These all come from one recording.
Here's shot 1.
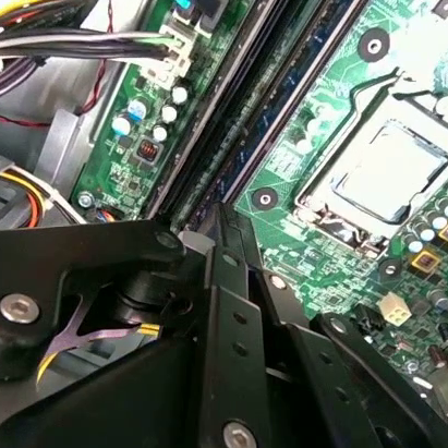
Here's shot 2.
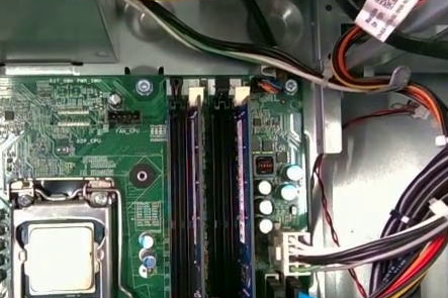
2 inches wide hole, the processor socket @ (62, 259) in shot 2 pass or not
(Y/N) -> Y
